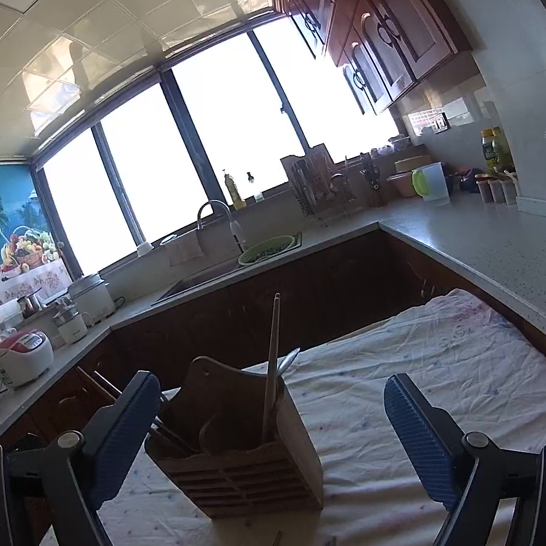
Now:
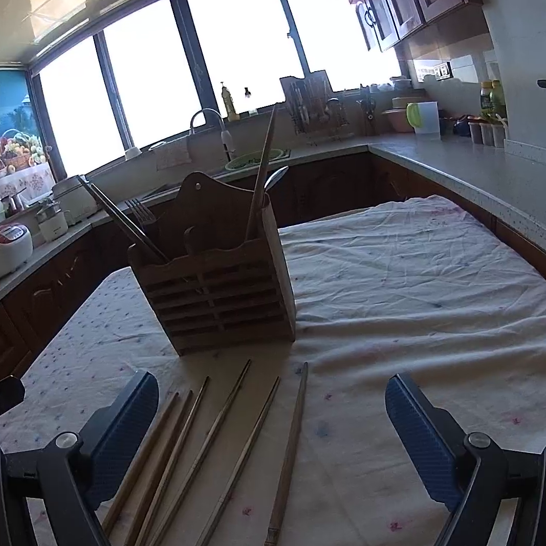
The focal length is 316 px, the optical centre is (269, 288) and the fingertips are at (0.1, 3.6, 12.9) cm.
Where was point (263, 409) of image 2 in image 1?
out of view
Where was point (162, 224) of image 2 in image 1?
[177, 404]
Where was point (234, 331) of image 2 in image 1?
[263, 505]
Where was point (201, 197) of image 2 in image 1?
[211, 383]
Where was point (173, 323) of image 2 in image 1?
[201, 499]
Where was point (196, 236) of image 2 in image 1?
[212, 435]
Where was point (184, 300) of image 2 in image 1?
[209, 485]
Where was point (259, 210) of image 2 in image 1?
[272, 411]
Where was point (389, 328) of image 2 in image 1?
[415, 492]
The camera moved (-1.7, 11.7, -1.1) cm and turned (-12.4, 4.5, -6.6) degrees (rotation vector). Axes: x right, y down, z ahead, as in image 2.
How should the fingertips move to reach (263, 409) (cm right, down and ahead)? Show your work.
Same point in image 1: out of view, so can't triangulate
Depth ≈ 25.3 cm
Right of the camera ≈ -0.5 cm
Down from the camera ≈ 10.2 cm
From the fingertips = (right, down, depth) - fingertips = (-0.5, 10.2, 25.3) - (0.1, 3.6, 12.9) = (-0.6, 6.6, 12.4) cm
Between the fingers? no
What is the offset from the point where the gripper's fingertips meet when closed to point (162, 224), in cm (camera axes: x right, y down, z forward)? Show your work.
Same point in image 1: (177, 404)
Lens distortion: too large to triangulate
Depth ≈ 33.8 cm
Right of the camera ≈ -12.0 cm
Down from the camera ≈ -7.3 cm
From the fingertips = (right, down, depth) - fingertips = (-12.0, -7.3, 33.8) - (0.1, 3.6, 12.9) = (-12.1, -10.9, 20.9) cm
Between the fingers? no
